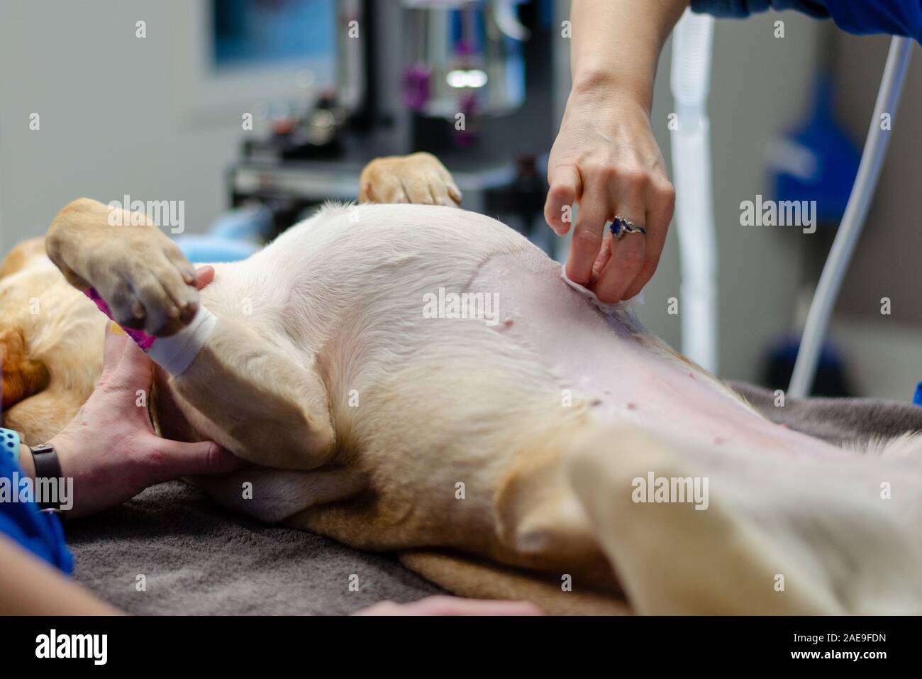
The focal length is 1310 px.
Could you tell me the width of the black watch at [46, 470]? Report lengths in cm.
2.1
distance from camera to the black watch at [46, 470]? Report lengths in cm.
107.5
